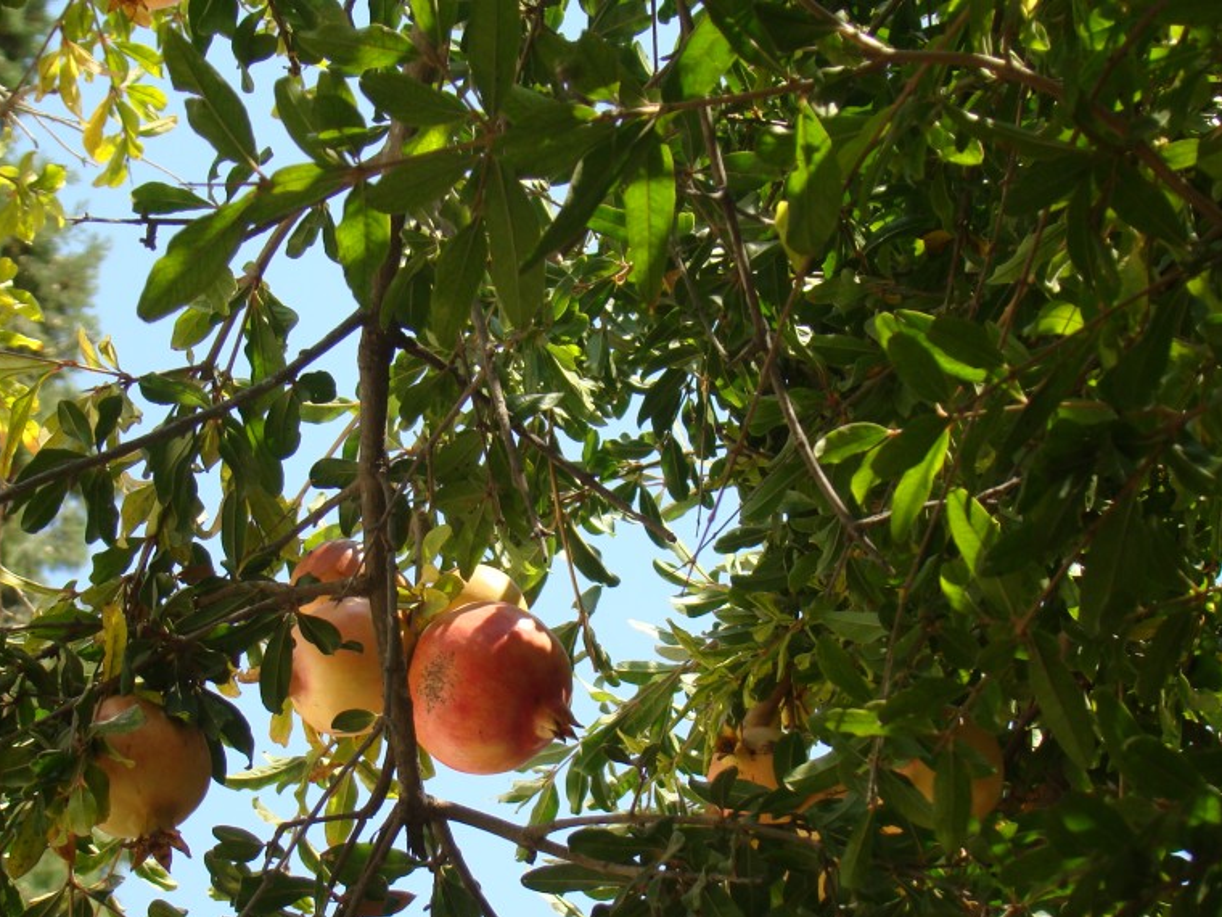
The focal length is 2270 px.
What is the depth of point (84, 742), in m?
1.00
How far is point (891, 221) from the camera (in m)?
1.20
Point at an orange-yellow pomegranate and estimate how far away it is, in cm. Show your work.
Position in the image: (343, 665)
Edges: (335, 541), (335, 732)
Span in the image = 732 − 541 = 191 px
Physical span ≈ 9.5 cm
Depth = focal length × physical span ÷ span in the image = 2270 × 9.5 ÷ 191 = 112.9 cm
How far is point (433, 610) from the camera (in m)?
1.14
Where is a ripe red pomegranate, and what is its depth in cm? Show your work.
Position in the image: (489, 687)
Edges: (475, 771), (504, 602)
Span in the image = √((504 − 475)² + (771 − 602)²) = 171 px
Physical span ≈ 8.4 cm
Depth = focal length × physical span ÷ span in the image = 2270 × 8.4 ÷ 171 = 111.5 cm
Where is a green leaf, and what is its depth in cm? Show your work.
Position in the image: (652, 217)
Edges: (647, 301), (656, 142)
Span in the image = √((656 − 647)² + (301 − 142)²) = 159 px
Physical span ≈ 5.9 cm
Depth = focal length × physical span ÷ span in the image = 2270 × 5.9 ÷ 159 = 84.2 cm
